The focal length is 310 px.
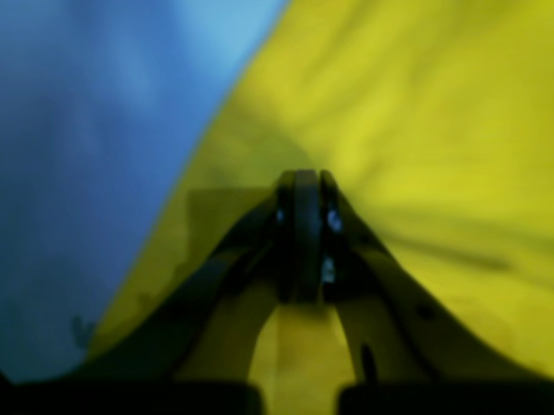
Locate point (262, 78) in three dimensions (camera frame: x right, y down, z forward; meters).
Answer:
(-0.005, -0.053, 0.131)

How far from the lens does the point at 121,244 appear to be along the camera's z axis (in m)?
0.150

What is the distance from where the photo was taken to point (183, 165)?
0.460 feet

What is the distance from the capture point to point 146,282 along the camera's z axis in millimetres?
147

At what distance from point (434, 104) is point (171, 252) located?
0.128 metres

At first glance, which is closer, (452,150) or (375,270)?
(375,270)

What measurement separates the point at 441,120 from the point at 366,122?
30 mm

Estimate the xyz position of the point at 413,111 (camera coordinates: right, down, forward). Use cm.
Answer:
(5.6, -3.9, 12.4)

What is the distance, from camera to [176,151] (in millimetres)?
141

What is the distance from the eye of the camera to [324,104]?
0.128 m

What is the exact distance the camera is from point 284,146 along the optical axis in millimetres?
133

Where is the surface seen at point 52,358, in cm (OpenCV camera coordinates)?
(-11.1, 7.5, 16.3)

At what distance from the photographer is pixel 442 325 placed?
57mm

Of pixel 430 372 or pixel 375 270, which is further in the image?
pixel 375 270

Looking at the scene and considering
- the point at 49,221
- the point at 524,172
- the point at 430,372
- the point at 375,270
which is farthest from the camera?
the point at 49,221

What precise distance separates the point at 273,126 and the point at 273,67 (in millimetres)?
24

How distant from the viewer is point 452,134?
0.121 meters

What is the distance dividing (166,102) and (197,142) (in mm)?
23

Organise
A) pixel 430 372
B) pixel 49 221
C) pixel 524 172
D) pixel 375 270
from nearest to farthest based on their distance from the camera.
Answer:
pixel 430 372
pixel 375 270
pixel 524 172
pixel 49 221

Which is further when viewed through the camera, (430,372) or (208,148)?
(208,148)

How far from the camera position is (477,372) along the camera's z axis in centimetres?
4.8

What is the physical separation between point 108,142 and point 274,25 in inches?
3.57

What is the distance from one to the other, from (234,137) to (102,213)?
72 millimetres
